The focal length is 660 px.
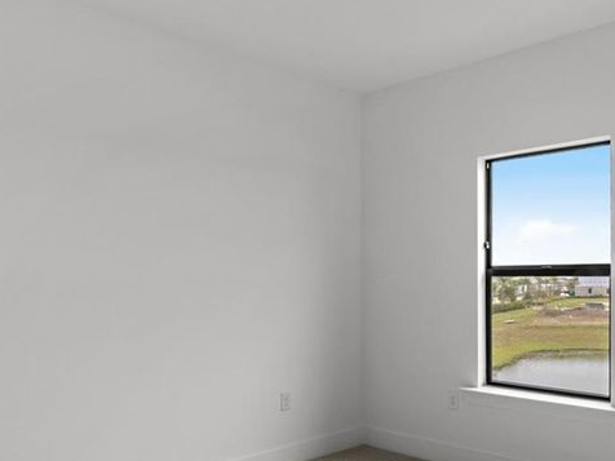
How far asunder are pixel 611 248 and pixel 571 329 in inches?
22.9

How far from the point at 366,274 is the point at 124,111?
81.3 inches

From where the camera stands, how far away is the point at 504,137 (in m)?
4.05

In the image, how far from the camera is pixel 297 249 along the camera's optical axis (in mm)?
4497

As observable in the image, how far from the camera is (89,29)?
3.62 metres

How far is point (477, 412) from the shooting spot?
4048 mm

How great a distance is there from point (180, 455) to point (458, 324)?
6.22ft

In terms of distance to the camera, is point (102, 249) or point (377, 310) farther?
point (377, 310)

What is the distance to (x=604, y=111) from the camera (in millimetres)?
3577

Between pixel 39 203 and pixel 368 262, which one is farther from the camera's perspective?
pixel 368 262

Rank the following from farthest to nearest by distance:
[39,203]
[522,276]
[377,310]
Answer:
[377,310], [522,276], [39,203]

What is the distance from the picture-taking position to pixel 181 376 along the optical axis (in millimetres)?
3820

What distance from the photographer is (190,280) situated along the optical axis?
3.91 meters

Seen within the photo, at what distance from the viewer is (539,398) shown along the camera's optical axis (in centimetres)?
377

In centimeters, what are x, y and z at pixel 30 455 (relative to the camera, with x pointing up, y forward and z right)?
(-109, 324, -132)

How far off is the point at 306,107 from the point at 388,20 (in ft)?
3.76

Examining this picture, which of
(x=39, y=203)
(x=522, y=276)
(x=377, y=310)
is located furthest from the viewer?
(x=377, y=310)

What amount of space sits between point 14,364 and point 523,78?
10.5 feet

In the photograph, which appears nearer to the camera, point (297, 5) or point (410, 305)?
point (297, 5)

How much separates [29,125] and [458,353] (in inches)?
109

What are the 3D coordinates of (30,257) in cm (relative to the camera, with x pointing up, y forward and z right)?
(-15, 333, -131)

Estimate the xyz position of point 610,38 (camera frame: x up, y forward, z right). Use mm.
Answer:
(1038, 3573, 1660)

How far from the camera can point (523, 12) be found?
3472mm
